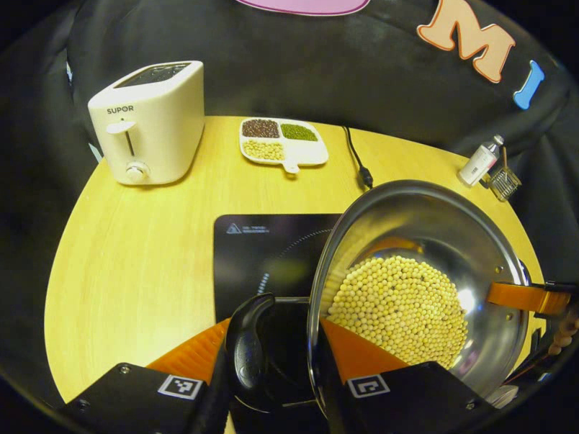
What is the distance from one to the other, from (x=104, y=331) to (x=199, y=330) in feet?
0.352

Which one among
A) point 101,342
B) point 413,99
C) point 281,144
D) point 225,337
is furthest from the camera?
point 413,99

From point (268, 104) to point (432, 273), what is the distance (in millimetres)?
462

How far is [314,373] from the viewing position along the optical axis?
8.7cm

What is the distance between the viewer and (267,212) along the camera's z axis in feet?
0.958

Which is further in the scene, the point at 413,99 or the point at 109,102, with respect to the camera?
the point at 413,99

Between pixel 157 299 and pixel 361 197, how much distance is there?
21.7 centimetres

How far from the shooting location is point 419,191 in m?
0.183

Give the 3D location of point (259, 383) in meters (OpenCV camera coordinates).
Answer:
(-0.012, 0.086, 0.078)

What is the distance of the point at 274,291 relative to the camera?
182 mm

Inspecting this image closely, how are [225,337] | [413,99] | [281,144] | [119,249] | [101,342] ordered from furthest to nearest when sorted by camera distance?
[413,99]
[281,144]
[119,249]
[101,342]
[225,337]

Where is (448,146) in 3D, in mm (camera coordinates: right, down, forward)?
(502, -252, 565)

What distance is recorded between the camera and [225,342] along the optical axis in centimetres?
9.8

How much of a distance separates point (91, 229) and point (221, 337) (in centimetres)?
24.8

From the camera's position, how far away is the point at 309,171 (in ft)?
1.181

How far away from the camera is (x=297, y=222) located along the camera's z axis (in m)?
0.230

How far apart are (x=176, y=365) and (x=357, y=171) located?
0.398 m

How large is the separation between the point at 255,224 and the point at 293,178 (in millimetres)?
148

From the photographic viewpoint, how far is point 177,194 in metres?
0.277

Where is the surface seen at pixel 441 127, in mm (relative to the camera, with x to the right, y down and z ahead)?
(433, -288, 497)

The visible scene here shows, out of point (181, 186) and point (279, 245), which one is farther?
point (181, 186)

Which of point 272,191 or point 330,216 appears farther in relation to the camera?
point 272,191

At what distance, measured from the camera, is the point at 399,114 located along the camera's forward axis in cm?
47.1
